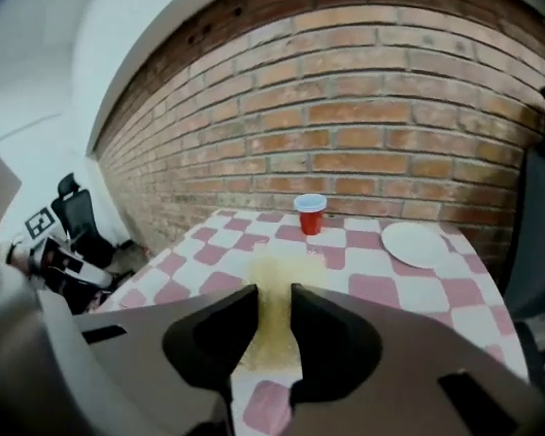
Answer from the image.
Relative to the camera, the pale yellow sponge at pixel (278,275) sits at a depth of 12.3 cm.
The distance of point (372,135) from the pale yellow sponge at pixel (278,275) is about 37.4 cm.
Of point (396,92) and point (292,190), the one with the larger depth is point (292,190).
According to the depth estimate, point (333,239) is 36.5 cm from the camera.
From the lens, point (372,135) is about 30.0 cm away.
